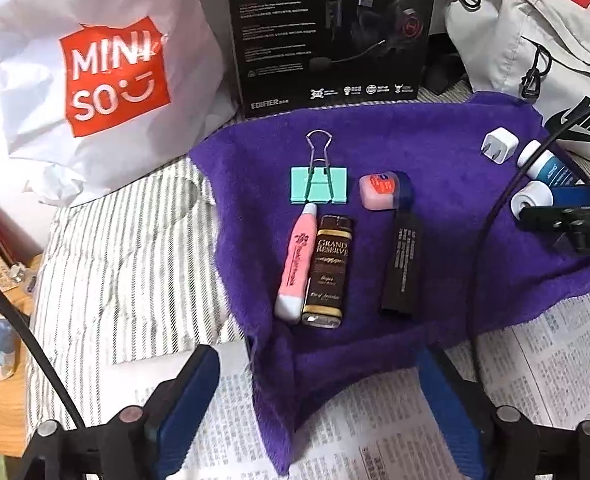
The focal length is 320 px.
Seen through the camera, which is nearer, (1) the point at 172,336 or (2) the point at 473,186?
(1) the point at 172,336

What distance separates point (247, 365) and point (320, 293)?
60 millimetres

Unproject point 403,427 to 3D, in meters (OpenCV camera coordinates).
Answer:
(0.058, 0.102, 0.144)

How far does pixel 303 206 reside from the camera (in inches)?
9.26

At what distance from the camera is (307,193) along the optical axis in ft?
0.769

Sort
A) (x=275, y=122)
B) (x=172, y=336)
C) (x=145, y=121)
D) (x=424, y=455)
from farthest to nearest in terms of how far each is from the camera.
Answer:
1. (x=275, y=122)
2. (x=145, y=121)
3. (x=172, y=336)
4. (x=424, y=455)

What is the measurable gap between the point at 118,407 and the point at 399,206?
0.765ft

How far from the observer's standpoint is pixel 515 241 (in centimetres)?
20.6

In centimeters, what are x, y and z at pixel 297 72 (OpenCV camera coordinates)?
(0.0, -17.3, 29.6)

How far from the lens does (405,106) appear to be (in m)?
0.267

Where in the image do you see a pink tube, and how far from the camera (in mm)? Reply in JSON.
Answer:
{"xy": [295, 264], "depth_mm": 193}

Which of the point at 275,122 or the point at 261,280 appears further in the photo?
the point at 275,122

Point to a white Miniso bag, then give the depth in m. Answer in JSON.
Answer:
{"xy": [102, 62], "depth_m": 0.171}

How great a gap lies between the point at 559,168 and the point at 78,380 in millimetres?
427

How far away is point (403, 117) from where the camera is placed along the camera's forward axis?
10.62 inches

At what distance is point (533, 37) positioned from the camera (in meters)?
0.213

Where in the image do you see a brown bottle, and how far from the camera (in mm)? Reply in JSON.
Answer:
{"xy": [331, 277], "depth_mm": 188}

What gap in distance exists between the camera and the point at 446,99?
35.0 centimetres

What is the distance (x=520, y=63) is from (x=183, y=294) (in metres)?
0.392

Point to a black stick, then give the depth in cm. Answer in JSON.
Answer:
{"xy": [402, 269], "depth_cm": 18.6}

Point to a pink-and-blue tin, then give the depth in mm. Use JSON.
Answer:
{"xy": [384, 189], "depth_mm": 216}

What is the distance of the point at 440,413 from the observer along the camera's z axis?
0.073 meters

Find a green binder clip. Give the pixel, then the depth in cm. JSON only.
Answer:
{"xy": [320, 184], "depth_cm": 23.3}
